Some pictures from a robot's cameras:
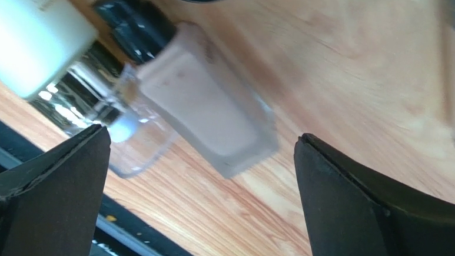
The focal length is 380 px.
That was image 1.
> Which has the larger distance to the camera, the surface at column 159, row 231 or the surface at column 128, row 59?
surface at column 159, row 231
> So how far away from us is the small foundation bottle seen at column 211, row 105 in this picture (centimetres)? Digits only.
16.5
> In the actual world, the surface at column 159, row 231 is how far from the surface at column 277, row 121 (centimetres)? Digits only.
11.8
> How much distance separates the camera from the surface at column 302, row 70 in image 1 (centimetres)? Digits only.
18.8
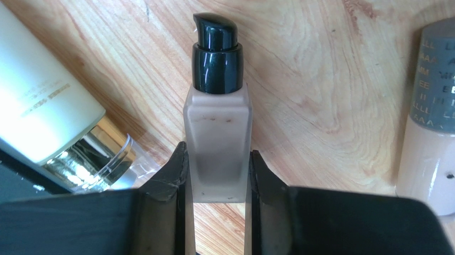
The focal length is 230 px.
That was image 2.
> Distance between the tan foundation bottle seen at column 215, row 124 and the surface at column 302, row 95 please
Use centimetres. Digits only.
5.8
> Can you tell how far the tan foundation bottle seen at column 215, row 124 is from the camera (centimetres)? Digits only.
10.4
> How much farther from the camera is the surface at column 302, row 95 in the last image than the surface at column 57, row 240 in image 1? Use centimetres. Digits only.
3.1
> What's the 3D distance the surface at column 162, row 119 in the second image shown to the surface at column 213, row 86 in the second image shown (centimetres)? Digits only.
5.7
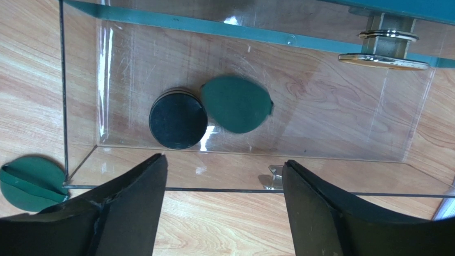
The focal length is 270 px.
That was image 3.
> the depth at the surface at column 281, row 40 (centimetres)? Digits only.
23.8
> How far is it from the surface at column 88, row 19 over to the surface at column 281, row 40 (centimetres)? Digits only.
16.0
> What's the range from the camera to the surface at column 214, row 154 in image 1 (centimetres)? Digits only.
18.1
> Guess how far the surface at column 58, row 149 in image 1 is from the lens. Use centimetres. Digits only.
11.7
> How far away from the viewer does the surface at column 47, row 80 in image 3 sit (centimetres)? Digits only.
21.3
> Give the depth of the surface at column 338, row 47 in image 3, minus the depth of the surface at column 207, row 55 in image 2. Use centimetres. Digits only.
15.7
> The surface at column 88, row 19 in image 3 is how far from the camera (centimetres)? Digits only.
20.8
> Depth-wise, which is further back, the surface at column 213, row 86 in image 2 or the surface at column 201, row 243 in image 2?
surface at column 201, row 243 in image 2
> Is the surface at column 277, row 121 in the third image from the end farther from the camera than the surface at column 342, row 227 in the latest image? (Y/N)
Y
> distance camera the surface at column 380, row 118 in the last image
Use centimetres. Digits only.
28.1
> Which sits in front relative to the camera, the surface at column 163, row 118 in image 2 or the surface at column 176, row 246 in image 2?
surface at column 176, row 246 in image 2
